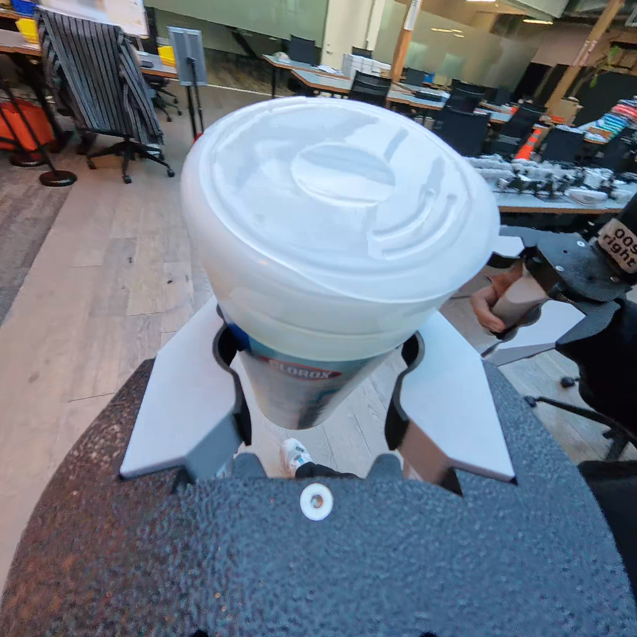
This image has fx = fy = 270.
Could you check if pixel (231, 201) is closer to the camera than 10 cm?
Yep.

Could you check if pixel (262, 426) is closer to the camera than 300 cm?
Yep.

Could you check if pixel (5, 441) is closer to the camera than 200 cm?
Yep.

